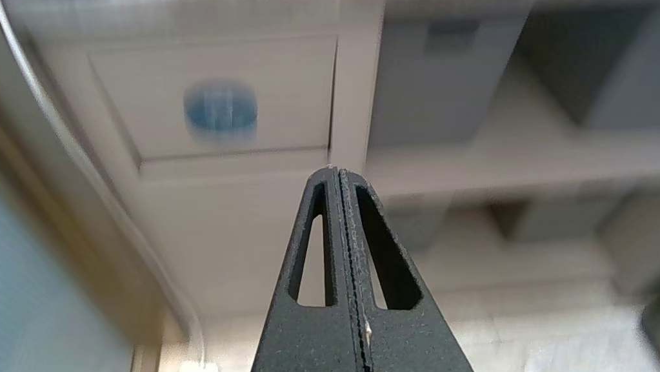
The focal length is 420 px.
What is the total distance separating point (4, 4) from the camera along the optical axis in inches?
15.17

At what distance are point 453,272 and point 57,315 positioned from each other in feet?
2.990

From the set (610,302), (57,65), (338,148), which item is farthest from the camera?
(610,302)

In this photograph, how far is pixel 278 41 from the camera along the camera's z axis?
1.657 ft

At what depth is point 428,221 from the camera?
3.392 ft

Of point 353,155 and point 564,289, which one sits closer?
point 353,155

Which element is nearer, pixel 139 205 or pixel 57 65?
pixel 57 65

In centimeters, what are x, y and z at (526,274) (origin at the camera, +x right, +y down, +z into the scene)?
(51.3, 23.4, 113.4)

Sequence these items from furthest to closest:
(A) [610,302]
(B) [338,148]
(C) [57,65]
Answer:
1. (A) [610,302]
2. (B) [338,148]
3. (C) [57,65]

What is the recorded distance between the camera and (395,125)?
0.786 m

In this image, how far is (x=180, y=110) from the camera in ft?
1.847

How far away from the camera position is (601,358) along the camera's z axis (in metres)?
1.034

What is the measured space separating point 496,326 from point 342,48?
2.826 feet

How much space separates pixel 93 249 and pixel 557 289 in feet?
3.688

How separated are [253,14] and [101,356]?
2.151ft

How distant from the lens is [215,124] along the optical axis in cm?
59.6

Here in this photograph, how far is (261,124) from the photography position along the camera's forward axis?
61.1 centimetres

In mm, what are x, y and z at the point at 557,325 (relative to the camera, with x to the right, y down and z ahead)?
(570, 353, 1084)

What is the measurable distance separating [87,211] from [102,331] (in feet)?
0.877

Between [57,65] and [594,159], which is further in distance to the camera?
[594,159]

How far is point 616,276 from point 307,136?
0.977 m

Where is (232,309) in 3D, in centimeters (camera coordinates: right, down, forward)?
(-24.0, 30.1, 100.0)

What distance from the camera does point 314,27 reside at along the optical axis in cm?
49.8
